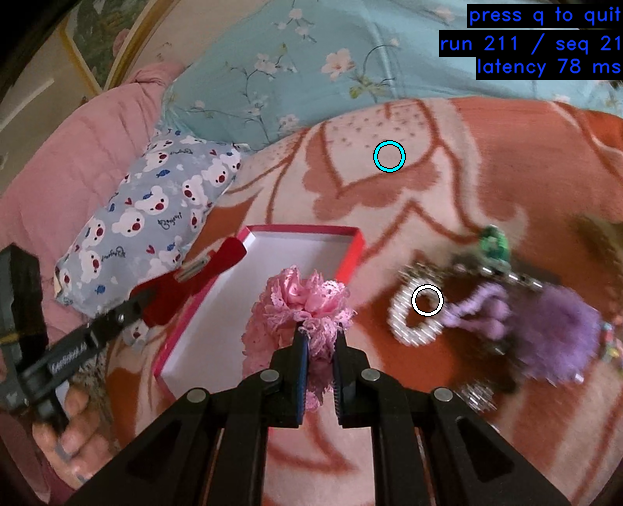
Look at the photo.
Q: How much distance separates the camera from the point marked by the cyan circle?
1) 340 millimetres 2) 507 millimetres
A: 1
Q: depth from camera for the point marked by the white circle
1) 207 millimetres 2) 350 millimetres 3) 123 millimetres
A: 1
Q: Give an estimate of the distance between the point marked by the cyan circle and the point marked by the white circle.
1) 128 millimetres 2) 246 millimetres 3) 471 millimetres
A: 2
